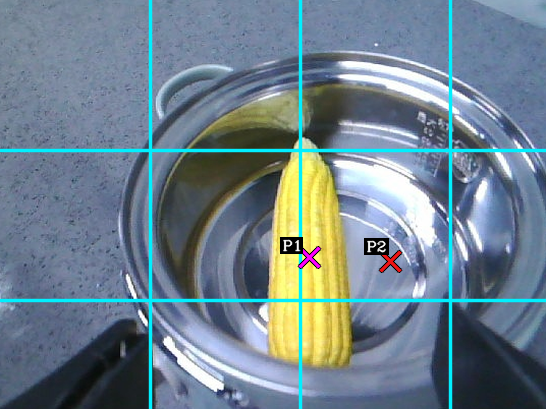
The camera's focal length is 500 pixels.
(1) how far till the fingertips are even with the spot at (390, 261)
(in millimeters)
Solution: 227 mm.
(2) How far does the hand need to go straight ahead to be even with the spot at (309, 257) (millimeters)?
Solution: 174 mm.
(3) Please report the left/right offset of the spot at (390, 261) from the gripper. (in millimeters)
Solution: Right: 75 mm.
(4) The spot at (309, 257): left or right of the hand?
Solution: Right.
